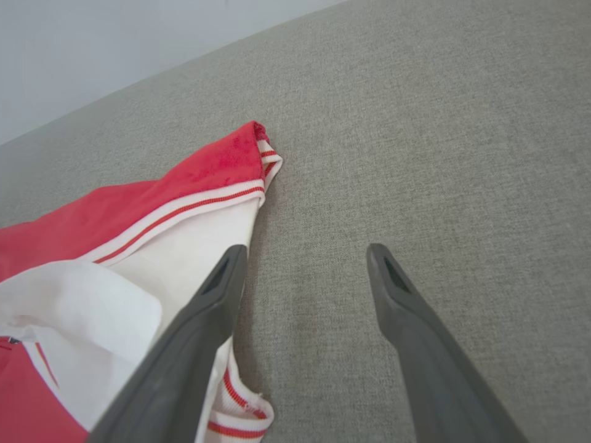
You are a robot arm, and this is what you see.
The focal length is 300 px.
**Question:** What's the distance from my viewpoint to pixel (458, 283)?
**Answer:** About 0.125 m

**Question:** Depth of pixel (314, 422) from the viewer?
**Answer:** About 0.124 m

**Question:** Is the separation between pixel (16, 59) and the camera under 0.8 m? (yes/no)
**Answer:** Yes

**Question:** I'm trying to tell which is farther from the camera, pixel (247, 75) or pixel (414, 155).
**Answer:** Pixel (247, 75)

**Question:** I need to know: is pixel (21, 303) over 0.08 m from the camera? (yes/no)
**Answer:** Yes

